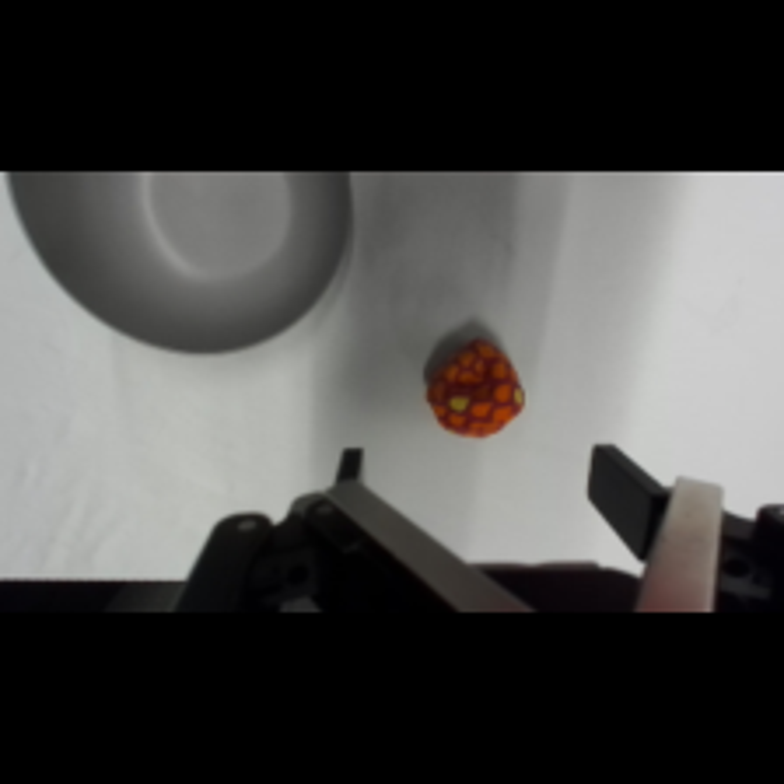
Prompt: Should a centred tool travel away from or towards the right side of the frame to grab the grey bowl @ (183, 253)?
Options: towards | away from
Response: away from

Prompt: If something struck the grey bowl @ (183, 253) on its left as seen in the photo, would the grey bowl @ (183, 253) move toward the edge or the middle of the frame?
Options: the edge | the middle
Response: the middle

